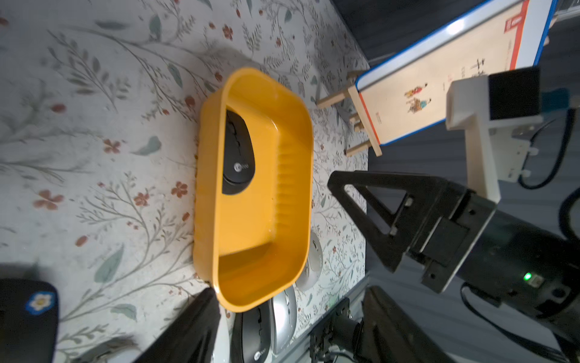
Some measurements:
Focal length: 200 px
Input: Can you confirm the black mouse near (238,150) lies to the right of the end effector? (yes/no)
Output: No
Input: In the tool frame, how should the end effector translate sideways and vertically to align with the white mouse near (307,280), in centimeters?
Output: Right: 3.4 centimeters and down: 23.3 centimeters
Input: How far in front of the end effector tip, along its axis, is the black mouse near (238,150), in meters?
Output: 0.170 meters
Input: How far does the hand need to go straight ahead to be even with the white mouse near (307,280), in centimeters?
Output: 19.5 centimeters
